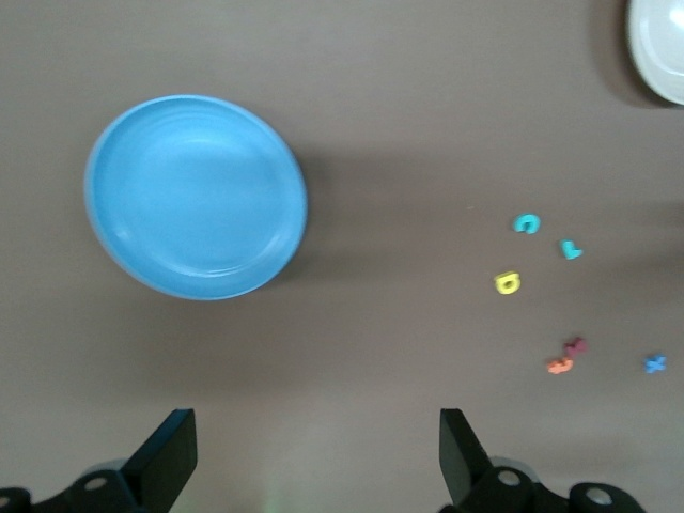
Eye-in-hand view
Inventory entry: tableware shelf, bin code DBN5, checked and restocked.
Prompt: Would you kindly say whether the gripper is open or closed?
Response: The gripper is open.

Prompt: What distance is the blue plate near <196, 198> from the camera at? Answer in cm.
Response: 40.3 cm.

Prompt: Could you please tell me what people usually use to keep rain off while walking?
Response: An umbrella or raincoat.

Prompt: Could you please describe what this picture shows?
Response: A robot gripper's two black fingers are seen above a plain greyish-brown surface holding a round blue plate, several small colourful letter-like pieces and part of a white dish.

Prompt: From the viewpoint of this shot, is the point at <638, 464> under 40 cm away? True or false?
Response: False.

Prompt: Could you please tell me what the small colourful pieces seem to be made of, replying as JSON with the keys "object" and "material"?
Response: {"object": "small colourful pieces", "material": "probably plastic or foam"}

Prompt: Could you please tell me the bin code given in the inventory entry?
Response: The bin code is DBN5.

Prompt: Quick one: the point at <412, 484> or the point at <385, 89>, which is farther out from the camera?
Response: The point at <412, 484>.

